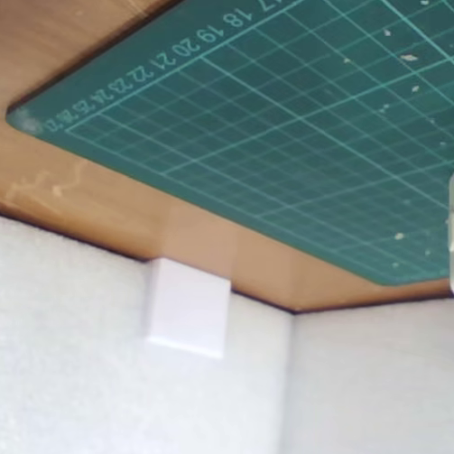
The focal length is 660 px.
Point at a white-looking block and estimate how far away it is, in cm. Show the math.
Location: (188, 295)
Edges: (182, 349), (191, 267)
Size in pixels = √((191 - 182)² + (349 - 267)²) = 82 px
Physical size ≈ 6.1 cm
Distance = focal length · physical size / size in pixels = 660 · 6.1 / 82 = 49.1 cm
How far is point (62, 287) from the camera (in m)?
0.440
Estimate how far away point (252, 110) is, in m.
0.277
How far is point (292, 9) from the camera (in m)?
0.216
